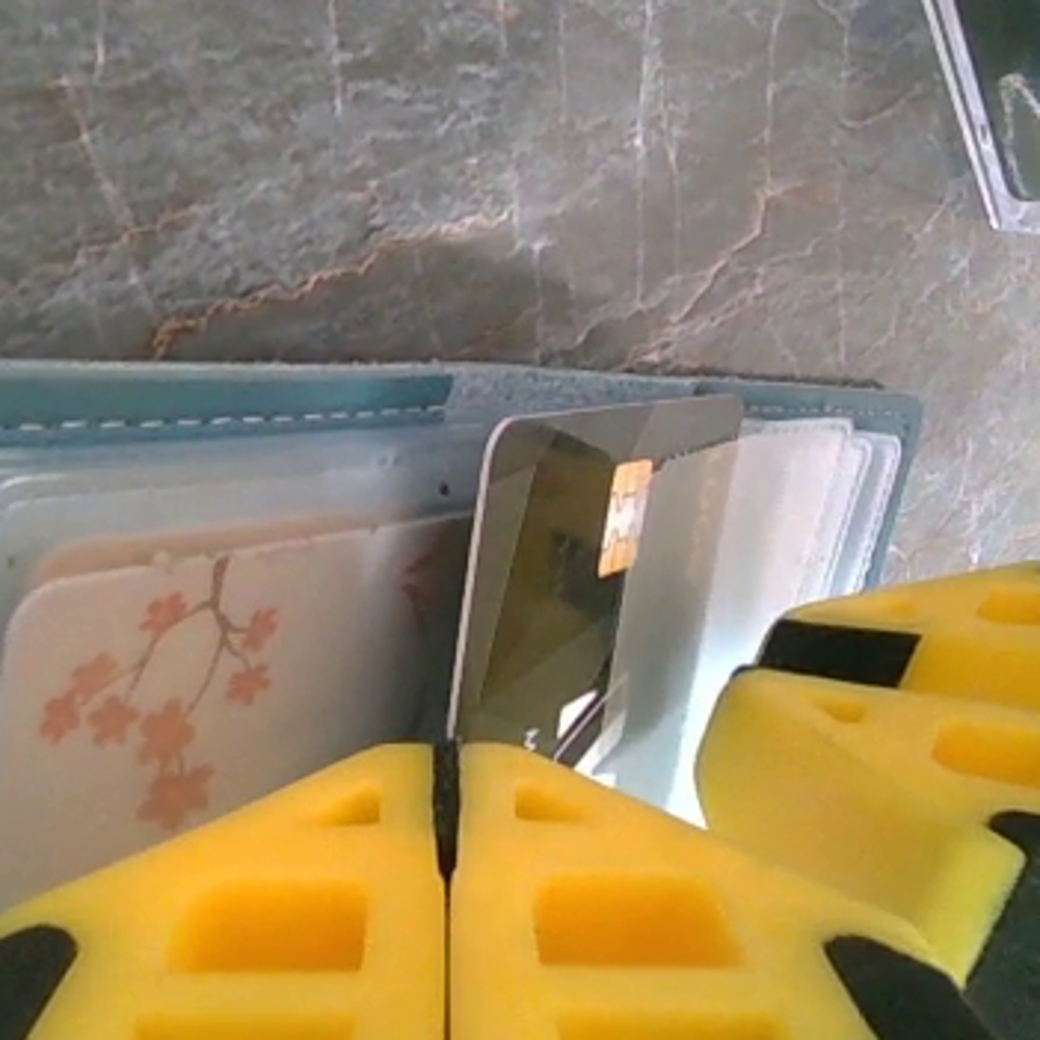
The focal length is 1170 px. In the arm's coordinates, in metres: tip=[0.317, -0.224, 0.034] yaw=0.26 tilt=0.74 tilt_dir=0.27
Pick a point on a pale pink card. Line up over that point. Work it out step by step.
Pale pink card: at (170, 688)
Spot straight below the gripper: (366, 740)
Error right in the image ≈ -0.017 m
Error up in the image ≈ 0.016 m
Image right, in the arm's axes = (cos(yaw), sin(yaw)) = (cos(0.26), sin(0.26)) = (0.966, 0.257)
Image up, in the arm's axes = (-sin(yaw), cos(yaw)) = (-0.257, 0.966)
Move = error right × image right + error up × image up = -0.017 × (0.966, 0.257) + 0.016 × (-0.257, 0.966) = (-0.021, 0.011) m
New position = tip + move = (0.317, -0.224) + (-0.021, 0.011) = (0.296, -0.213) m
Length of the move = √((-0.021)² + 0.011²) = 0.024 m
Lined up to begin with (within 0.02 m)? 0.024 ≥ 0.02, so no
